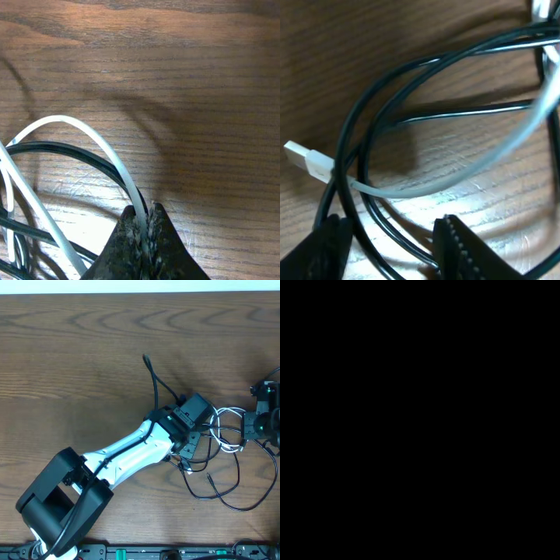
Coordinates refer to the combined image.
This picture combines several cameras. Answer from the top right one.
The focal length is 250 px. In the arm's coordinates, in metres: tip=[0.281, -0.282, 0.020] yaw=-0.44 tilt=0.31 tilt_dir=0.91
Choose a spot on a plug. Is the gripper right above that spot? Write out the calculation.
Plug: at (308, 158)
Spot straight below the gripper: (387, 200)
Gap right in the picture ≈ -0.037 m
Gap up in the picture ≈ 0.021 m
Picture right, in the arm's axes = (cos(yaw), sin(yaw)) = (cos(-0.44), sin(-0.44)) = (0.905, -0.426)
Picture up, in the arm's axes = (-sin(yaw), cos(yaw)) = (0.426, 0.905)
Move = gap right * picture right + gap up * picture up = -0.037 * (0.905, -0.426) + 0.021 * (0.426, 0.905) = (-0.025, 0.035) m
Target = tip + move = (0.281, -0.282) + (-0.025, 0.035) = (0.256, -0.247) m
Length of the move = sqrt((-0.025)^2 + 0.035^2) = 0.043 m
Lined up (within 0.02 m)? 0.043 >= 0.02, so no
